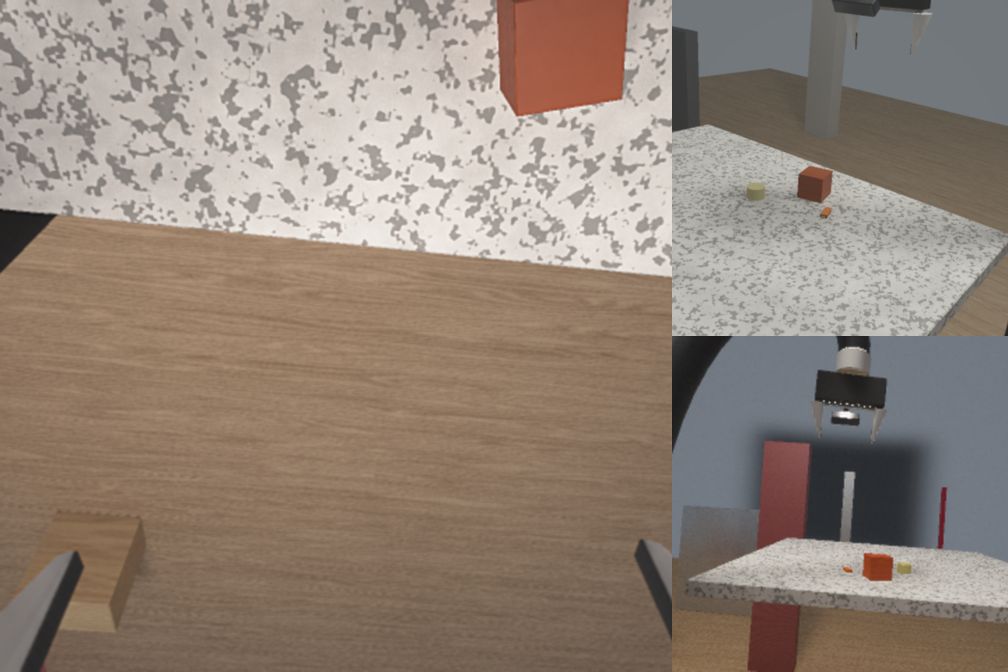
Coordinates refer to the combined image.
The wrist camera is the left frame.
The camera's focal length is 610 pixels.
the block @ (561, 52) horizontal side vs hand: right
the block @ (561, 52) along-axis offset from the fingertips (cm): 23.2
